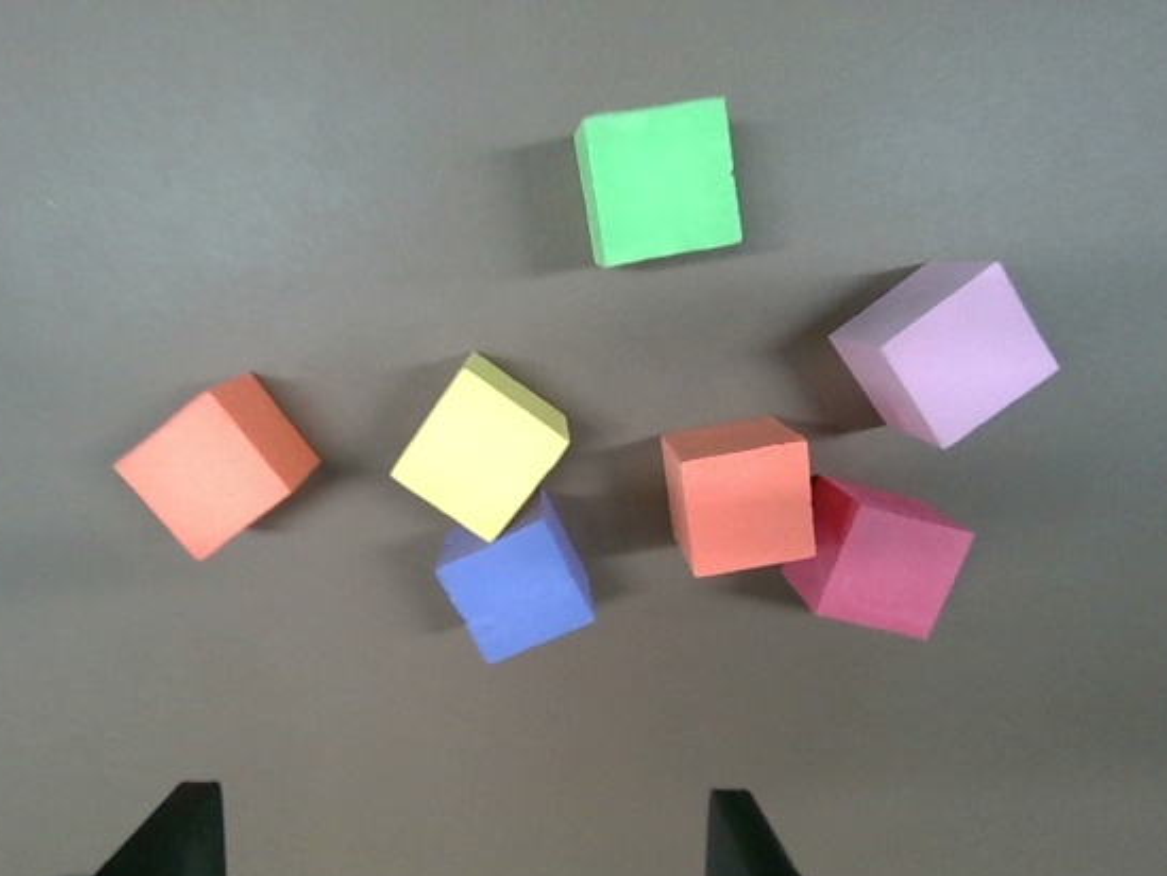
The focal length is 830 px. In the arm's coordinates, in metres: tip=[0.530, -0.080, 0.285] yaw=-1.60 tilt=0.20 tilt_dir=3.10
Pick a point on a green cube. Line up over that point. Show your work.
Green cube: at (655, 164)
Spot straight below the gripper: (498, 509)
Offset right in the image ~ 0.070 m
Offset up in the image ~ 0.151 m
Image right, in the arm's axes = (cos(yaw), sin(yaw)) = (cos(-1.60), sin(-1.60)) = (-0.029, -1.000)
Image up, in the arm's axes = (-sin(yaw), cos(yaw)) = (1.000, -0.029)
Move = offset right * image right + offset up * image up = 0.070 * (-0.029, -1.000) + 0.151 * (1.000, -0.029) = (0.149, -0.074) m
Goal = tip + move = (0.530, -0.080) + (0.149, -0.074) = (0.679, -0.154) m
Distance to move = sqrt(0.149**2 + (-0.074)**2) = 0.166 m
Already lined up (within 0.02 m)? 0.166 >= 0.02, so no
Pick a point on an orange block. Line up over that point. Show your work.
Orange block: at (226, 458)
Spot straight below the gripper: (498, 509)
Offset right in the image ~ -0.126 m
Offset up in the image ~ 0.027 m
Image right, in the arm's axes = (cos(yaw), sin(yaw)) = (cos(-1.60), sin(-1.60)) = (-0.029, -1.000)
Image up, in the arm's axes = (-sin(yaw), cos(yaw)) = (1.000, -0.029)
Move = offset right * image right + offset up * image up = -0.126 * (-0.029, -1.000) + 0.027 * (1.000, -0.029) = (0.031, 0.125) m
Goal = tip + move = (0.530, -0.080) + (0.031, 0.125) = (0.561, 0.045) m
Distance to move = sqrt(0.031**2 + 0.125**2) = 0.129 m
Already lined up (within 0.02 m)? 0.129 >= 0.02, so no
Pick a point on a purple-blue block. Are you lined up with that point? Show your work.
Purple-blue block: at (519, 590)
Spot straight below the gripper: (498, 509)
Offset right in the image ~ 0.009 m
Offset up in the image ~ -0.041 m
Image right, in the arm's axes = (cos(yaw), sin(yaw)) = (cos(-1.60), sin(-1.60)) = (-0.029, -1.000)
Image up, in the arm's axes = (-sin(yaw), cos(yaw)) = (1.000, -0.029)
Move = offset right * image right + offset up * image up = 0.009 * (-0.029, -1.000) + (-0.041) * (1.000, -0.029) = (-0.041, -0.008) m
Goal = tip + move = (0.530, -0.080) + (-0.041, -0.008) = (0.489, -0.088) m
Distance to move = sqrt((-0.041)**2 + (-0.008)**2) = 0.042 m
Lined up (within 0.02 m)? 0.042 >= 0.02, so no
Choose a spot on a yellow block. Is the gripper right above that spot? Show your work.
Yellow block: at (492, 441)
Spot straight below the gripper: (498, 509)
Offset right in the image ~ -0.002 m
Offset up in the image ~ 0.034 m
Image right, in the arm's axes = (cos(yaw), sin(yaw)) = (cos(-1.60), sin(-1.60)) = (-0.029, -1.000)
Image up, in the arm's axes = (-sin(yaw), cos(yaw)) = (1.000, -0.029)
Move = offset right * image right + offset up * image up = -0.002 * (-0.029, -1.000) + 0.034 * (1.000, -0.029) = (0.034, 0.001) m
Goal = tip + move = (0.530, -0.080) + (0.034, 0.001) = (0.564, -0.079) m
Distance to move = sqrt(0.034**2 + 0.001**2) = 0.034 m
Lined up (within 0.02 m)? 0.034 >= 0.02, so no
